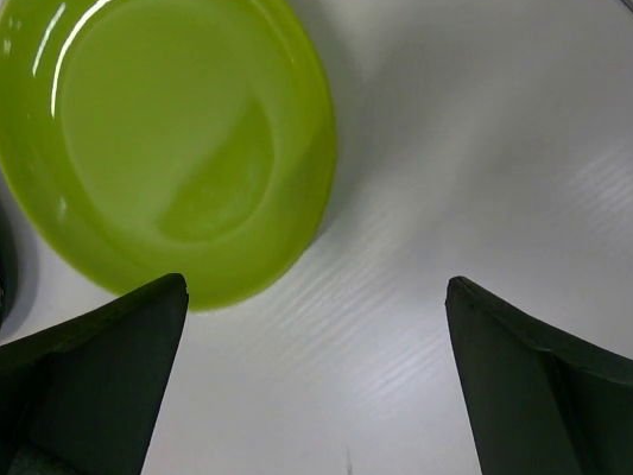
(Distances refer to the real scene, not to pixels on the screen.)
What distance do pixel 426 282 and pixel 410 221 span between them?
0.027 meters

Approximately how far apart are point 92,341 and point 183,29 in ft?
0.427

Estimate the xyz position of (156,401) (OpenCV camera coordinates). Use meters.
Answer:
(-0.043, 0.045, 0.128)

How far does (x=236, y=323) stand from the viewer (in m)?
0.222

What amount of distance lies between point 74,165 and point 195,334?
96 mm

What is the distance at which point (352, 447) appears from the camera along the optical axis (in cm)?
23.0

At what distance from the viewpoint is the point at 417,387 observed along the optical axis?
0.689ft

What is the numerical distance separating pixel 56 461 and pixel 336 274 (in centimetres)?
13.1

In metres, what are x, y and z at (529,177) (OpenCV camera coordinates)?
(0.078, -0.022, 0.168)

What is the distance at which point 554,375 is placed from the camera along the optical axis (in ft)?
0.249

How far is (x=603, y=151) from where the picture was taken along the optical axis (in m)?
0.159

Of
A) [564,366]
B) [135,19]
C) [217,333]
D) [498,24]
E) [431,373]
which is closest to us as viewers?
[564,366]

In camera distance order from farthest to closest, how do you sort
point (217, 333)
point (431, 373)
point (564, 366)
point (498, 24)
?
1. point (217, 333)
2. point (431, 373)
3. point (498, 24)
4. point (564, 366)

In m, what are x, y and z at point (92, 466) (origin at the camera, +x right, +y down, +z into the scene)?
(-0.045, 0.046, 0.095)

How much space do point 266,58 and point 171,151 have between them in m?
0.058

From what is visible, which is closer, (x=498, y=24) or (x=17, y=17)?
(x=498, y=24)

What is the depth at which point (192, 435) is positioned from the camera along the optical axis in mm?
253

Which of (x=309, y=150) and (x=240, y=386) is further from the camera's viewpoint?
(x=240, y=386)

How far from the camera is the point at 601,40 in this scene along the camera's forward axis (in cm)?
14.8

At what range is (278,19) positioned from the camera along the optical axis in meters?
0.162

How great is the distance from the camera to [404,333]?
20.2 cm

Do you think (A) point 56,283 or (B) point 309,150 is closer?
(B) point 309,150

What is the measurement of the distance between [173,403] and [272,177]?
0.140 metres
